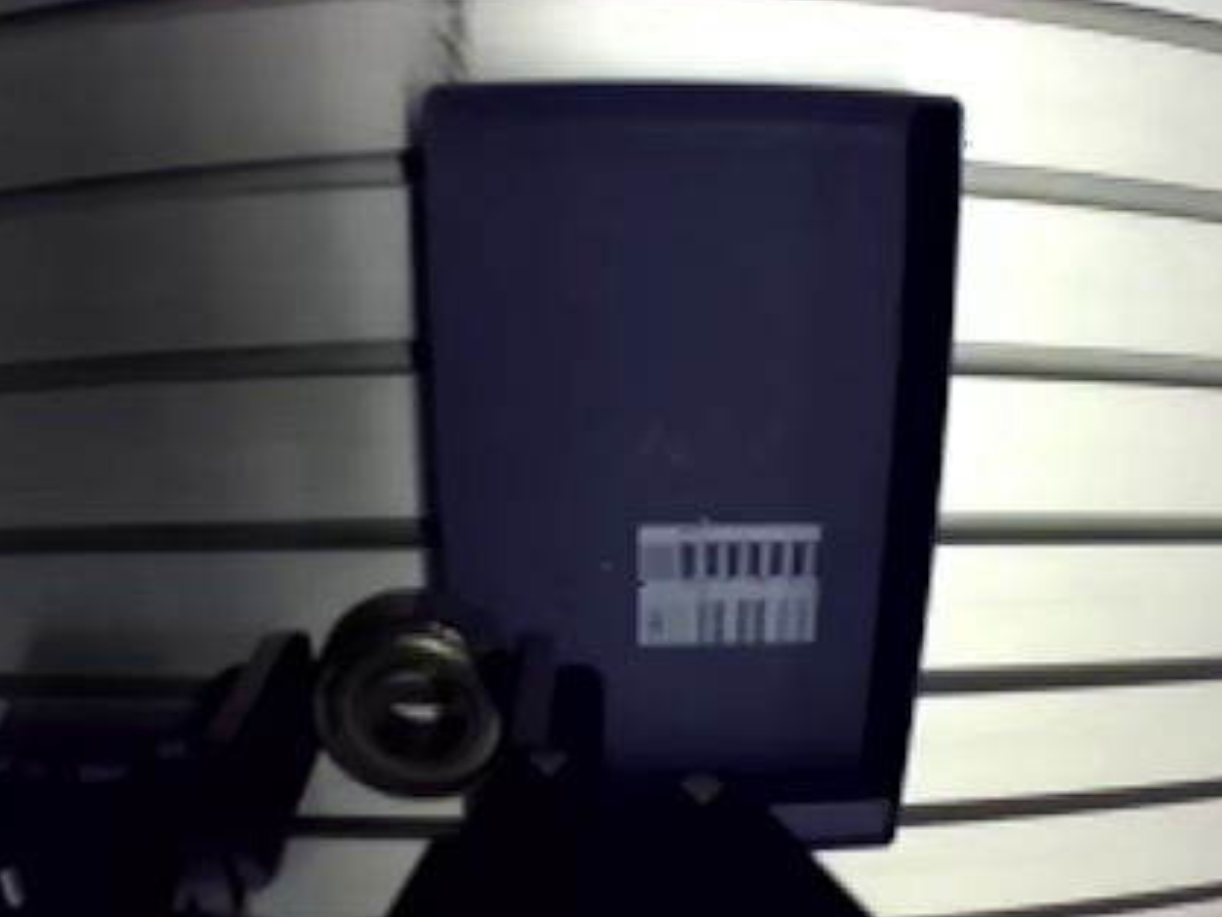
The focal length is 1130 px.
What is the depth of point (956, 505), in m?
0.31
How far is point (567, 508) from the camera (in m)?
0.30
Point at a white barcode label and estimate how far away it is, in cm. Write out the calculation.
Position in the image: (731, 587)
Edges: (640, 585), (819, 585)
Apparent size = 819 - 640 = 179 px
True size ≈ 5.0 cm
Depth = focal length · true size / apparent size = 1130 · 5.0 / 179 = 31.6 cm
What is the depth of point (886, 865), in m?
0.36
